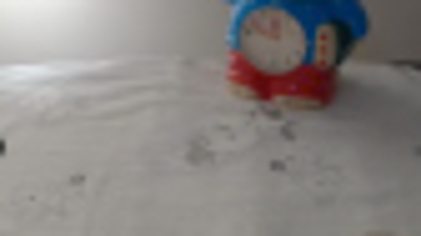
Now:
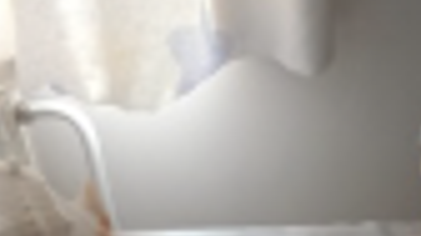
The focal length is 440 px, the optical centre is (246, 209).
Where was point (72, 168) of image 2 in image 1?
out of view
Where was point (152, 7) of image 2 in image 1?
out of view
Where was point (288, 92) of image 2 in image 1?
out of view
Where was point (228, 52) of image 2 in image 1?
out of view
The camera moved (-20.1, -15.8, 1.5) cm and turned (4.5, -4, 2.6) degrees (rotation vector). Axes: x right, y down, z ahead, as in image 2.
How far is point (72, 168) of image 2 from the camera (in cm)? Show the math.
Match in image 1: out of view, so can't triangulate
Estimated depth: about 72.7 cm
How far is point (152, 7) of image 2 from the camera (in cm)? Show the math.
Match in image 1: out of view, so can't triangulate
Estimated depth: about 45.4 cm
